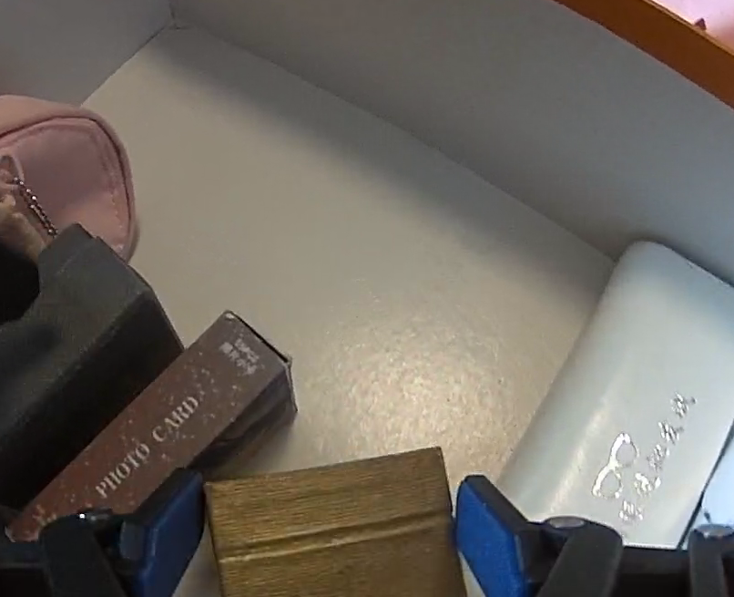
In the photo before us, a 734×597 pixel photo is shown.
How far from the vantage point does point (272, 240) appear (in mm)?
244

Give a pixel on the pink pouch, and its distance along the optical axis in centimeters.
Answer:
(54, 168), 19.1 centimeters

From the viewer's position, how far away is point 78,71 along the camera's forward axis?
25.3 centimetres

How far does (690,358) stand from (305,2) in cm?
18.5

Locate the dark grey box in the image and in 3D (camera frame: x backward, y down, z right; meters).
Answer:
(45, 368), at (-0.148, 0.017, -0.080)

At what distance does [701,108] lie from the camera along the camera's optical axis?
0.513 ft

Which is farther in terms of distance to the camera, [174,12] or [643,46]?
[174,12]

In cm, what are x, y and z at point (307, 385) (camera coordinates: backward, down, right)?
(-22.4, 3.0, -2.1)

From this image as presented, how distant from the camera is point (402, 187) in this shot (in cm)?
25.2

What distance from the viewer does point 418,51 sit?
215 millimetres

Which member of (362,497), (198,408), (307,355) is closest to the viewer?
(362,497)

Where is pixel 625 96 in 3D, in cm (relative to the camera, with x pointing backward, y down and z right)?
(-17.2, -5.9, 7.5)

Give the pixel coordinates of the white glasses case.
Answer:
(646, 405)

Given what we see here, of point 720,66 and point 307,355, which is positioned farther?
point 307,355

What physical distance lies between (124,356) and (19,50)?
144 mm

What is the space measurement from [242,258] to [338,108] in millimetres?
77

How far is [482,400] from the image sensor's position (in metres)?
0.222

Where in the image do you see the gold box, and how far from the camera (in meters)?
(336,550), 0.118 meters

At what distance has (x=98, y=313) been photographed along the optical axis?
0.503 ft

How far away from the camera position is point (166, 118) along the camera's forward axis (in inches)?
10.39

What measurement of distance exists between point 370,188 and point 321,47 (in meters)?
0.060
